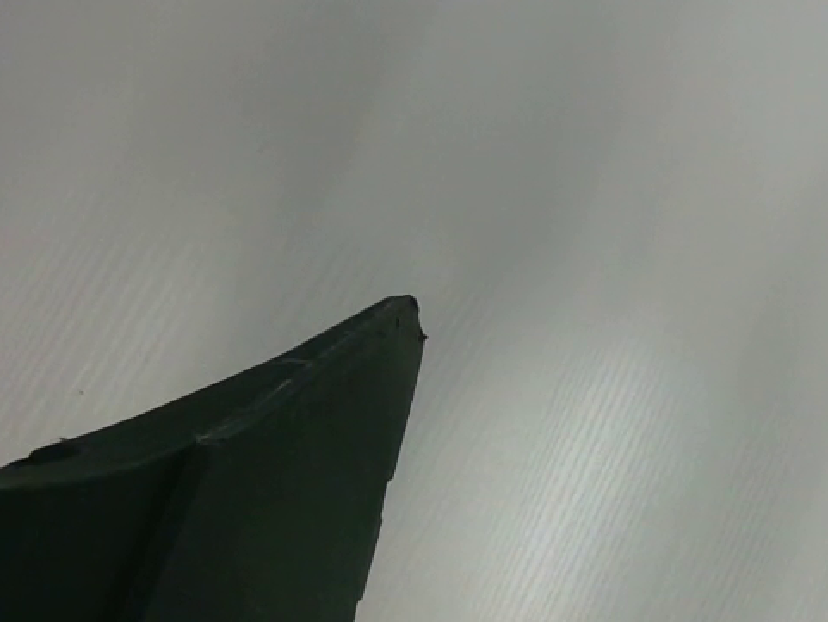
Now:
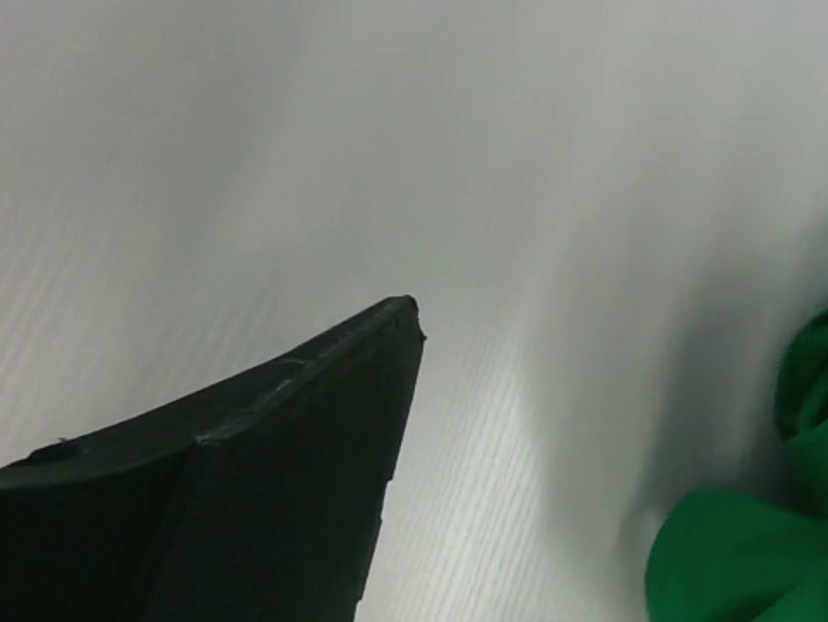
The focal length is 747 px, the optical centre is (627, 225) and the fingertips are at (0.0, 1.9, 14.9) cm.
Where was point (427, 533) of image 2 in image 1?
[512, 536]
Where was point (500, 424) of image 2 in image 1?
[592, 437]
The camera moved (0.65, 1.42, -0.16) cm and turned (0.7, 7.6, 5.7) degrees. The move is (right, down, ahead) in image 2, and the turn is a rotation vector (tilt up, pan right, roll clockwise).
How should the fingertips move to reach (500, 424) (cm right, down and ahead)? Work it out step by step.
Match in image 1: (592, 437)
Lens distortion: small
Without the rotation = (592, 437) rotated by (-0.7, -7.6, -5.7) degrees = (514, 457)
Disparity in y = 457 - 424 = 33 px
Pixels from centre = 457 - 225 = 232 px
Depth = (focal length · move down - pixels from centre · move ahead) / disparity = (747 · 1.42 - 232 · (-0.16)) / 33 = (1060.74 - (-37.12)) / 33 = 1097.86 / 33 = 33.3 cm
Right of the camera = (x - centre x) · depth / focal length = (500 - 627) · 33.3 / 747 = -5.7 cm
Down from the camera = (y - centre y) · depth / focal length = (424 - 225) · 33.3 / 747 = 8.9 cm
From the fingertips = (right, down, depth) - fingertips = (-5.7, 8.9, 33.3) - (0.0, 1.9, 14.9) = (-5.7, 7.0, 18.4) cm
Is that point where the fingertips would close? no
